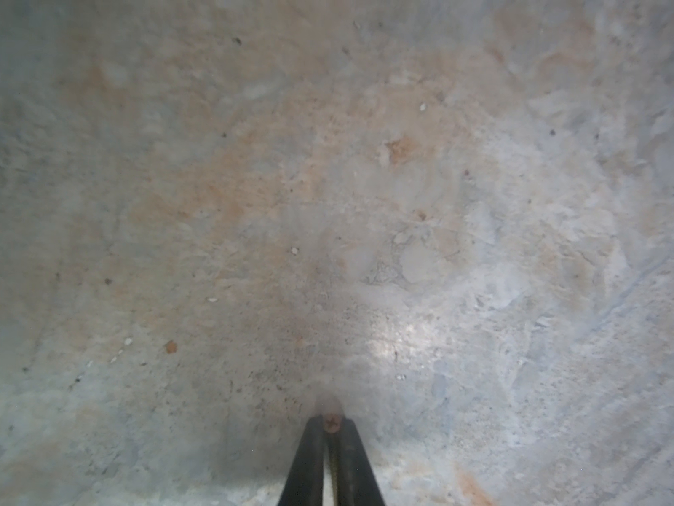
Input: Tell me the distance from the viewpoint to the spot at <25, 36>.
a: 2.7 in b: 5.2 in
Output: a
Input: how much farther is the spot at <572, 370> compared to the spot at <223, 347>
Report lengths in inches.
Output: 0.8 in.
Input: depth from camera for the spot at <318, 103>
a: 3.2 in b: 6.5 in
Output: a
